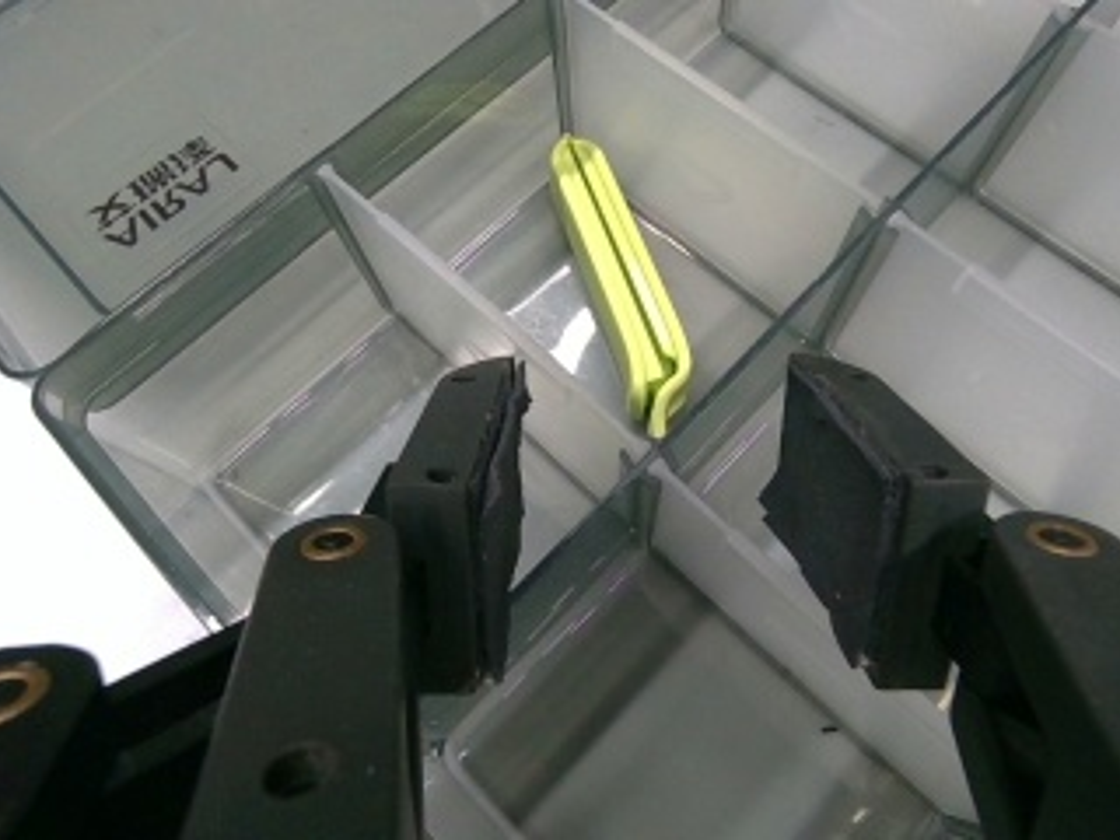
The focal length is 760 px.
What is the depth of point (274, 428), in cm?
13.8
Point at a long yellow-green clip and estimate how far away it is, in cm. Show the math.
Position in the image: (631, 302)
Edges: (588, 295), (657, 270)
Size in the image = √((657 - 588)² + (295 - 270)²) = 73 px
Real size ≈ 1.3 cm
Depth = focal length · real size / size in the image = 760 · 1.3 / 73 = 13.5 cm
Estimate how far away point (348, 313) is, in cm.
14.6
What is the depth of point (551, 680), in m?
0.121
